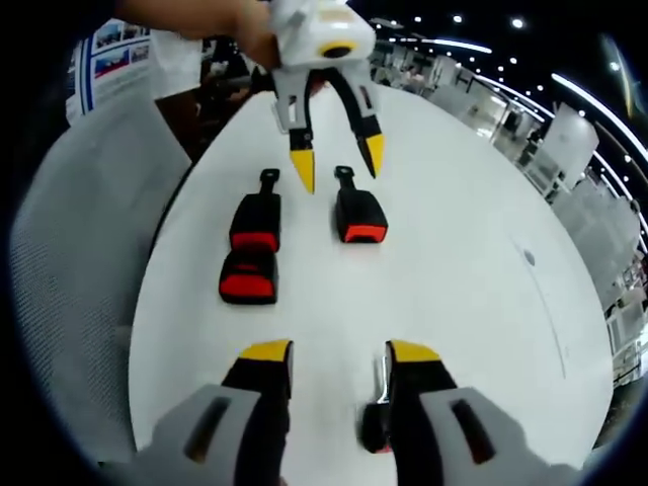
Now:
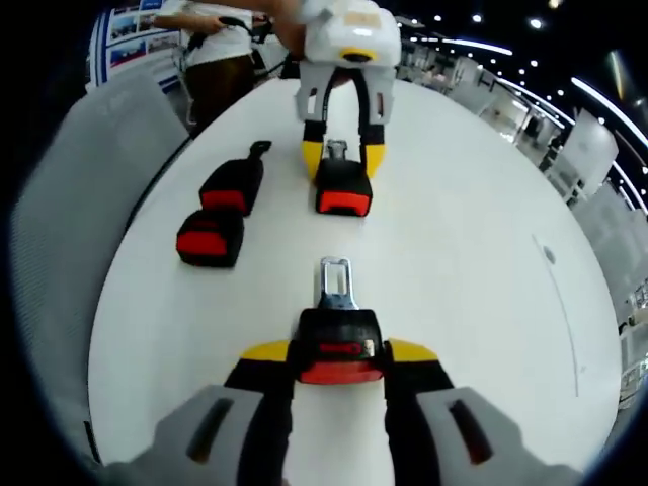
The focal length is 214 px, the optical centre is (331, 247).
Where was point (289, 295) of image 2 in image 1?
[332, 322]
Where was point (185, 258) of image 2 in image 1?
[228, 299]
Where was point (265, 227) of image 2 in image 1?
[296, 261]
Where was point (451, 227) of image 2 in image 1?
[451, 243]
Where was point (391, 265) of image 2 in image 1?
[409, 285]
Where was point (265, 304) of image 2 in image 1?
[313, 333]
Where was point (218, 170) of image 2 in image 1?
[240, 208]
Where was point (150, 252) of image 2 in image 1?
[179, 293]
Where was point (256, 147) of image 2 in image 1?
[265, 176]
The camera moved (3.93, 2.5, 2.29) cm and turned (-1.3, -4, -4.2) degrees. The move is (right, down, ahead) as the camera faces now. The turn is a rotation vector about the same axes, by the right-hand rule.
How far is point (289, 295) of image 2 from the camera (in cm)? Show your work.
Same point in image 1: (332, 322)
Lens distortion: small
With the camera's turn undone = (332, 322) rotated by (1.3, 4, 4.2) degrees = (342, 317)
Parallax in x = 342 − 289 = 53 px
Pixels from centre = 342 − 331 = 11 px
Depth = (focal length × move right − pixels from centre × move ahead) ÷ parallax = (214 × 3.93 − 11 × 2.29) ÷ 53 = (841.02 − 25.19) ÷ 53 = 815.83 ÷ 53 = 15.4 cm
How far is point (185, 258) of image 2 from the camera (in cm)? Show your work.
Same point in image 1: (228, 299)
Lens distortion: too large to triangulate
Depth ≈ 14.0 cm
